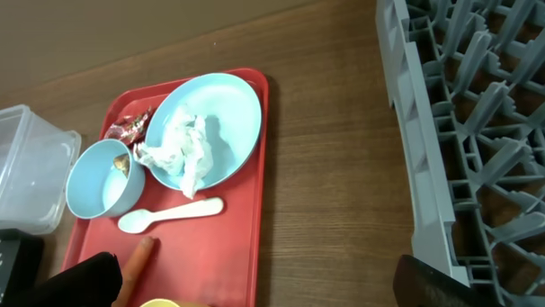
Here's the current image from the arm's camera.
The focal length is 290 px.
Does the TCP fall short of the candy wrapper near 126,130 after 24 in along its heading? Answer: Nope.
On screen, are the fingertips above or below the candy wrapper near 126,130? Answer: Below.
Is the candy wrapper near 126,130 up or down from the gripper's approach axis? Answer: Down.
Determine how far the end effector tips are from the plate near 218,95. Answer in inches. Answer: About 14.9 in.
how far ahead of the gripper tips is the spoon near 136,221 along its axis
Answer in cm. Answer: About 25.8 cm.
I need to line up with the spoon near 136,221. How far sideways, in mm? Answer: Left: 165 mm.
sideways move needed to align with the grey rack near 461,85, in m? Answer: Right: 0.214 m.
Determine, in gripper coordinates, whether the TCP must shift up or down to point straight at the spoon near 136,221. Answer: Down.
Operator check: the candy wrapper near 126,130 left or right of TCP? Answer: Left.
